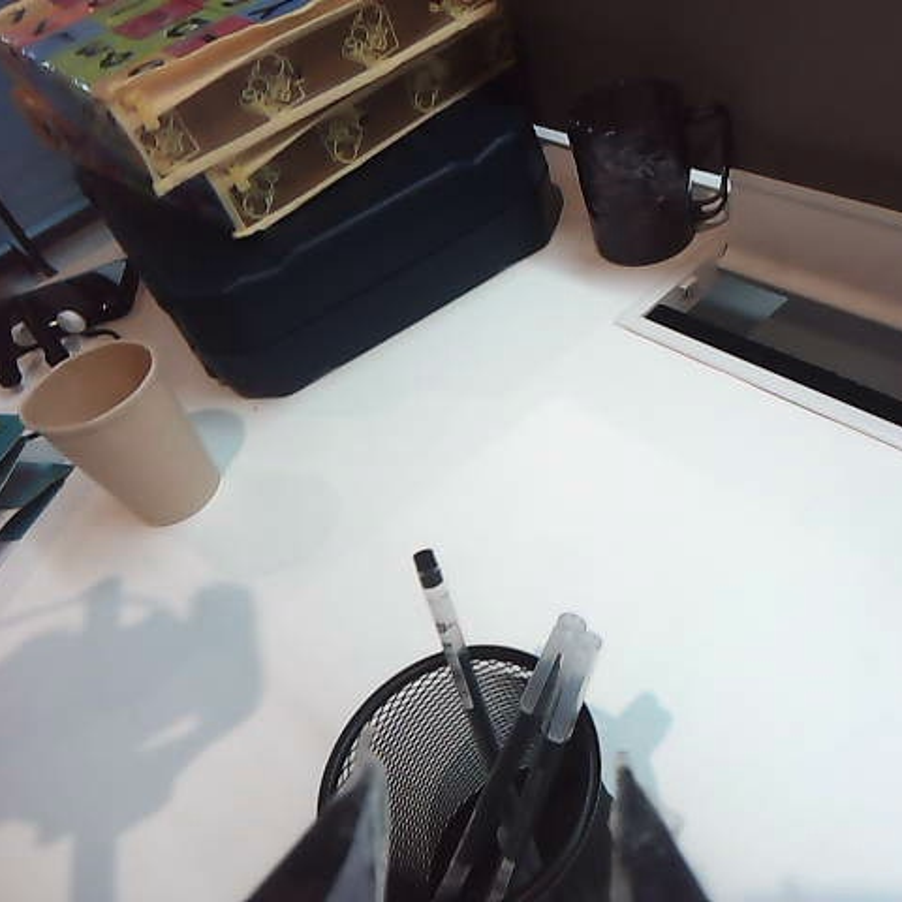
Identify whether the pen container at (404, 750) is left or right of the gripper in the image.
Left

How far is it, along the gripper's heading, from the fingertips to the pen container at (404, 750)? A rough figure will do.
About 5 inches

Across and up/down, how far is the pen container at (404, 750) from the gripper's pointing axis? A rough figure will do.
Left by 2 inches, down by 7 inches

